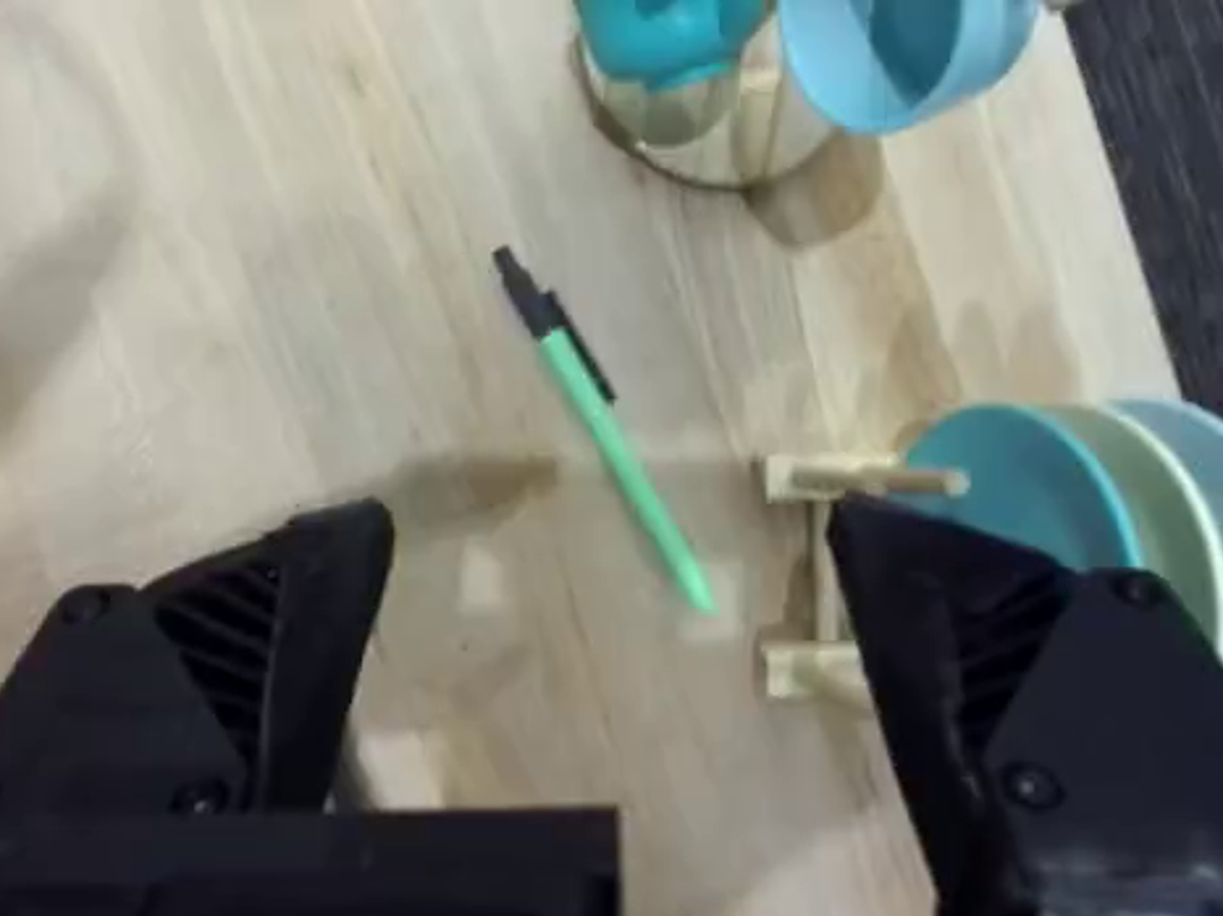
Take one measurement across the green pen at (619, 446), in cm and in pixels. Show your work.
True span ≈ 14.5 cm
Edges: (502, 247), (715, 609)
Span in pixels = √((715 − 502)² + (609 − 247)²) = 420 px
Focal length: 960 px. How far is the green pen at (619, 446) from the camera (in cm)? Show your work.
Distance = focal length × true span ÷ span in pixels = 960 × 14.5 ÷ 420 = 33.1 cm
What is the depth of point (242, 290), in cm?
31.8
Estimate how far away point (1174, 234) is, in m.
1.272
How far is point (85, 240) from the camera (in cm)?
31.0
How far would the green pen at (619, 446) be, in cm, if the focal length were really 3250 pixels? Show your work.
Distance = focal length × true span ÷ span in pixels = 3250 × 14.5 ÷ 420 = 112.2 cm
